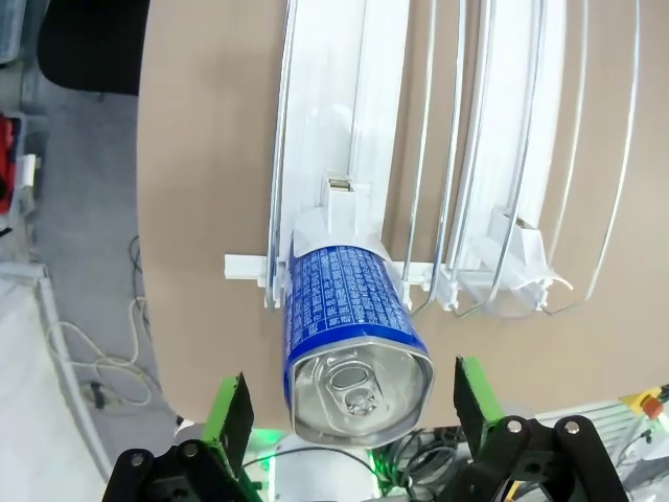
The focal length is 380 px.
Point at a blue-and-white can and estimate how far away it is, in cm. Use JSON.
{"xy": [351, 335], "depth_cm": 11.2}
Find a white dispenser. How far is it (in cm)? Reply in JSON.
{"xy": [345, 126], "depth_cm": 21.1}
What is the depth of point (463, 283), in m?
0.245
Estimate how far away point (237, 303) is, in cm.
25.8
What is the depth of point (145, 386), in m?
1.362
